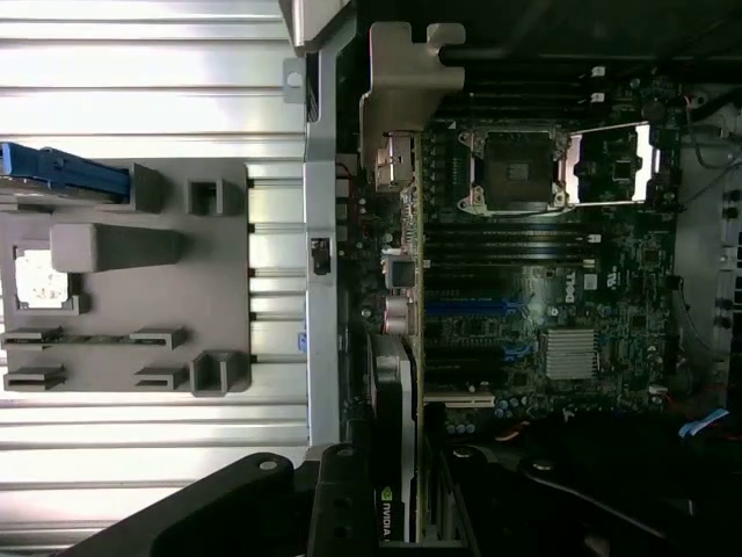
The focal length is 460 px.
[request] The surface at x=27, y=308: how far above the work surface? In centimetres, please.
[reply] Its height is 2.3cm.
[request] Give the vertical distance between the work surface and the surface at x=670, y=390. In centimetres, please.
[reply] It's 1.7cm up.
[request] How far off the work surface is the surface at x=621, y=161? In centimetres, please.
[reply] It's 1.7cm up.
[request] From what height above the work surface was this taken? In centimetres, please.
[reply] It's 41.2cm up.
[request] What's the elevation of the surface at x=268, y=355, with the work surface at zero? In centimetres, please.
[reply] Its height is 0.0cm.
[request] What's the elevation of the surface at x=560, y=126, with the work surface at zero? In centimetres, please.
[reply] Its height is 2.2cm.
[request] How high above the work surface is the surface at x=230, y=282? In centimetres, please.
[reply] It's 0.0cm up.
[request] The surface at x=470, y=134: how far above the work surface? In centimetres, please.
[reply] It's 2.0cm up.
